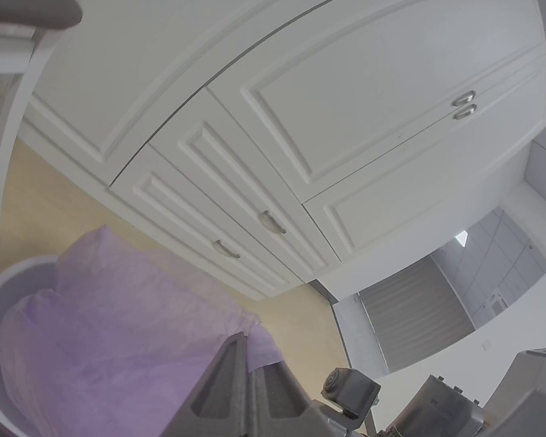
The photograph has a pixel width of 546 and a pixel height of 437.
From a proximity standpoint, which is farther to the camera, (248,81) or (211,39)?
(248,81)

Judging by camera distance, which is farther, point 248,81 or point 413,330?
point 413,330

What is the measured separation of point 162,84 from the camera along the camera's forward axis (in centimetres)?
34.6

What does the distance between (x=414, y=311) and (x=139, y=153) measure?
738.9 centimetres

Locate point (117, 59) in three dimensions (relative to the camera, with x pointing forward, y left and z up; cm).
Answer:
(28.7, 29.6, 32.4)

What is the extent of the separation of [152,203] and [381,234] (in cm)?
80.5

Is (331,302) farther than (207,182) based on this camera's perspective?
Yes

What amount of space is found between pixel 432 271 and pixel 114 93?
7.921 meters

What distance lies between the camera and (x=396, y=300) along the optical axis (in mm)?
5864

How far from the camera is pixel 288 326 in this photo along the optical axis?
113.2 cm

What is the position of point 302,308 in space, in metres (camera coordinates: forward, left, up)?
(1.495, -0.233, -0.673)

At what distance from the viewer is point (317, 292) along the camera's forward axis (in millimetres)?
2128

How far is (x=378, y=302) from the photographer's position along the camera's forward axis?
607.1 centimetres

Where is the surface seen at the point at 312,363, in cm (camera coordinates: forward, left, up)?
(114.3, -27.2, -90.2)

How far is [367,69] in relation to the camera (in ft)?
1.297

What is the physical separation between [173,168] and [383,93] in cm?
53.9

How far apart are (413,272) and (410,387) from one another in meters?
5.702

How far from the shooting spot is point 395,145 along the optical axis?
1.751ft

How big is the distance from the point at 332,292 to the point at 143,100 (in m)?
2.314

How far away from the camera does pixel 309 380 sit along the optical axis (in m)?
0.981

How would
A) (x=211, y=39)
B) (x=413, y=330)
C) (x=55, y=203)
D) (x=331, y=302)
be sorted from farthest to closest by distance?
(x=413, y=330) → (x=331, y=302) → (x=55, y=203) → (x=211, y=39)

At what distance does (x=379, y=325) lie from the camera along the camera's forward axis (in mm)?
5658

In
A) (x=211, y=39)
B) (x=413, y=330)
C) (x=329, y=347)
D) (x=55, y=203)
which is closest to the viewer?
(x=211, y=39)
